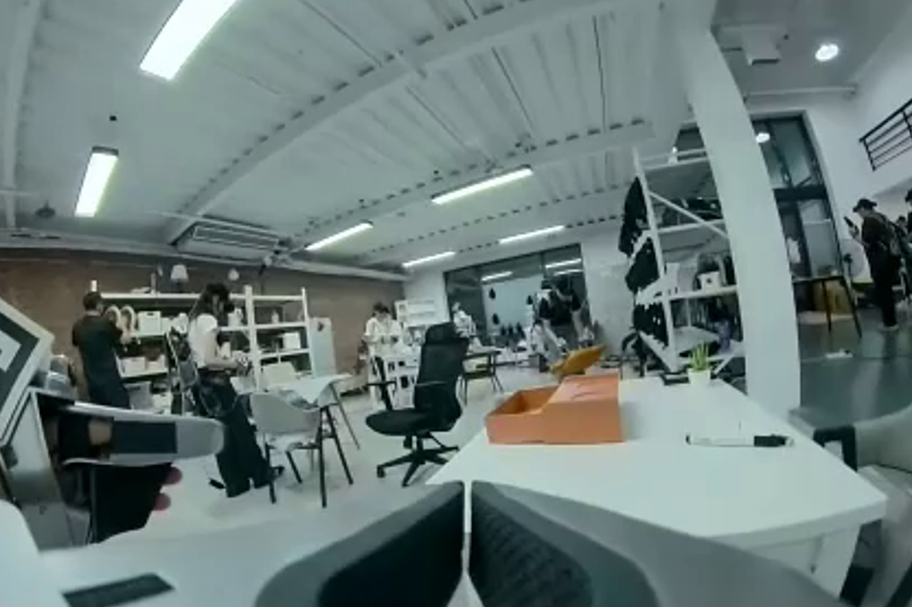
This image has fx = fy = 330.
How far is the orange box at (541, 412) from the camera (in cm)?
62.8
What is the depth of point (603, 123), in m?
3.150
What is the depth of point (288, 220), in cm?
451.4
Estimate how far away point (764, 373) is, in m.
1.527
